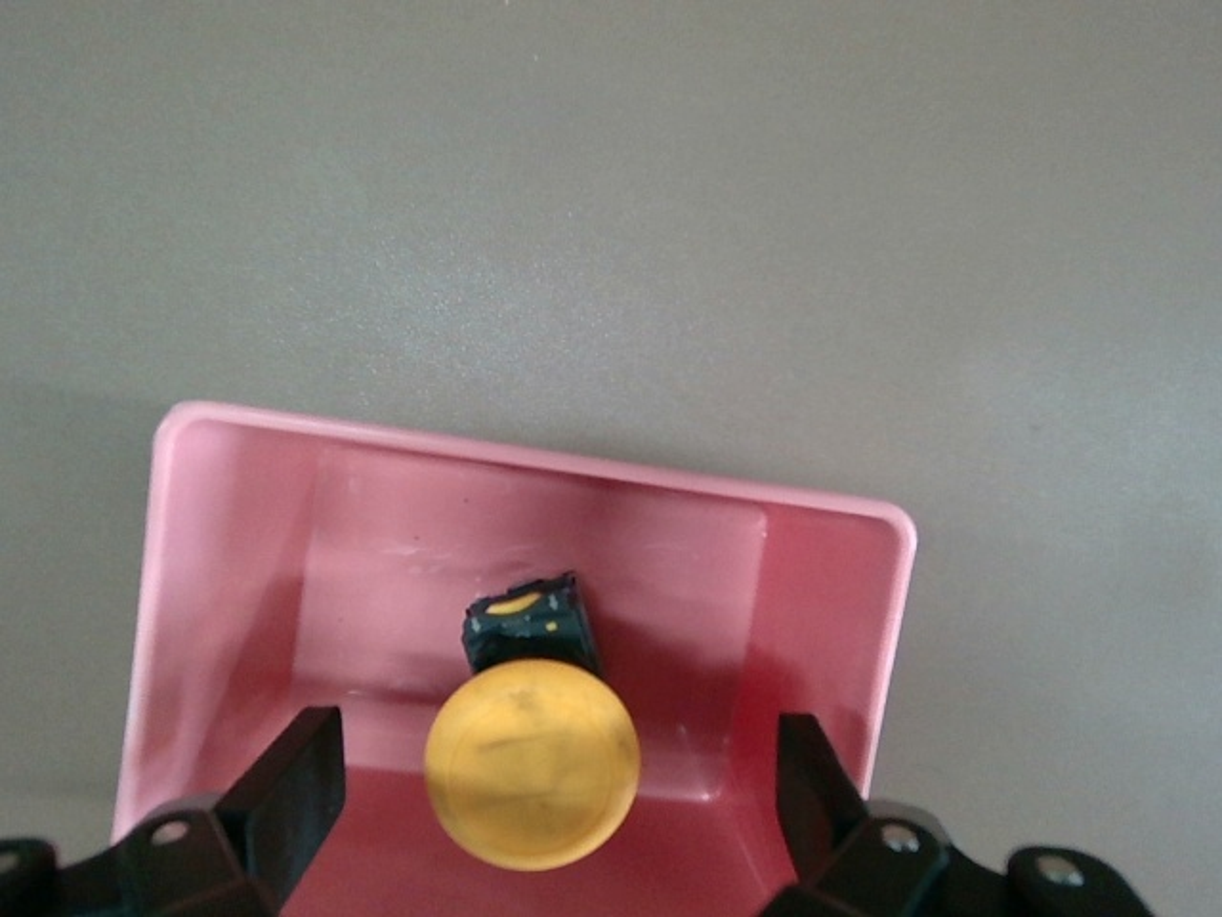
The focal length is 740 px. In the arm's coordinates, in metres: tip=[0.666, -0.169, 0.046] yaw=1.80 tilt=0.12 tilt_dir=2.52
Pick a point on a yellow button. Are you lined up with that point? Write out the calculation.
Yellow button: pixel (533, 763)
Where the gripper would land: (567, 730)
Offset right in the picture ~ -0.006 m
Offset up in the picture ~ 0.008 m, ignoring height (the point only appears below the landing spot because of the viewpoint)
Picture right, in the arm's axes = (cos(yaw), sin(yaw)) = (cos(1.80), sin(1.80)) = (-0.227, 0.974)
Picture up, in the arm's axes = (-sin(yaw), cos(yaw)) = (-0.974, -0.227)
Move = offset right * picture right + offset up * picture up = -0.006 * (-0.227, 0.974) + 0.008 * (-0.974, -0.227) = (-0.006, -0.008) m
Target = tip + move = (0.666, -0.169) + (-0.006, -0.008) = (0.660, -0.177) m
Distance to move = sqrt((-0.006)**2 + (-0.008)**2) = 0.010 m
Lined up (within 0.02 m)? 0.010 < 0.02, so yes
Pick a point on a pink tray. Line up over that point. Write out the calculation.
Pink tray: pixel (230, 574)
Where the gripper would land: (567, 730)
Offset right in the picture ~ -0.071 m
Offset up in the picture ~ 0.037 m
Picture right, in the arm's axes = (cos(yaw), sin(yaw)) = (cos(1.80), sin(1.80)) = (-0.227, 0.974)
Picture up, in the arm's axes = (-sin(yaw), cos(yaw)) = (-0.974, -0.227)
Move = offset right * picture right + offset up * picture up = -0.071 * (-0.227, 0.974) + 0.037 * (-0.974, -0.227) = (-0.020, -0.078) m
Target = tip + move = (0.666, -0.169) + (-0.020, -0.078) = (0.646, -0.247) m
Distance to move = sqrt((-0.020)**2 + (-0.078)**2) = 0.081 m
Lined up before the move (within 0.02 m)? 0.081 >= 0.02, so no
